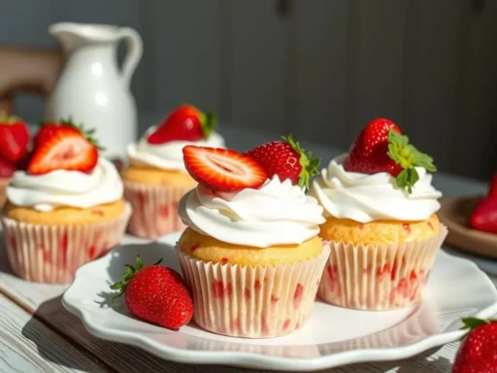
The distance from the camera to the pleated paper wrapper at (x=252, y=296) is 58.9 cm.
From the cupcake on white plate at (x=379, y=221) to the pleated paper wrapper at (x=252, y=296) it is 8.6 cm.
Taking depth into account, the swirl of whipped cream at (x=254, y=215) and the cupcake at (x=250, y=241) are 1.3 cm apart.
